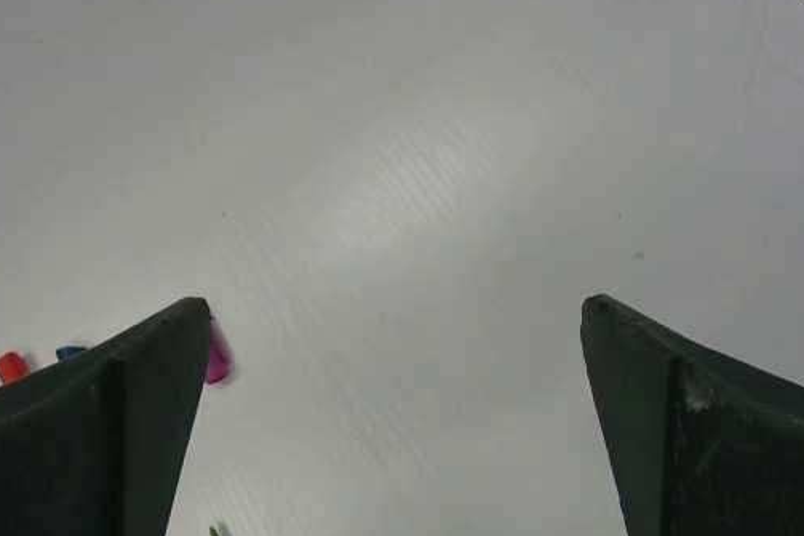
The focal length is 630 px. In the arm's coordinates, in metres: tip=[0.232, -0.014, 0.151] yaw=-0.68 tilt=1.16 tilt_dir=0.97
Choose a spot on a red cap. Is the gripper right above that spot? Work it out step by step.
Red cap: pixel (13, 364)
Going straight down, the gripper lands at: (454, 359)
Gap right in the picture ≈ -0.220 m
Gap up in the picture ≈ 0.001 m
Picture right, in the arm's axes = (cos(yaw), sin(yaw)) = (cos(-0.68), sin(-0.68)) = (0.778, -0.629)
Picture up, in the arm's axes = (-sin(yaw), cos(yaw)) = (0.629, 0.778)
Move = gap right × picture right + gap up × picture up = -0.220 × (0.778, -0.629) + 0.001 × (0.629, 0.778) = (-0.171, 0.139) m
Target = tip + move = (0.232, -0.014) + (-0.171, 0.139) = (0.061, 0.125) m
Distance to move = √((-0.171)² + 0.139²) = 0.220 m
Lined up (within 0.02 m)? 0.220 ≥ 0.02, so no
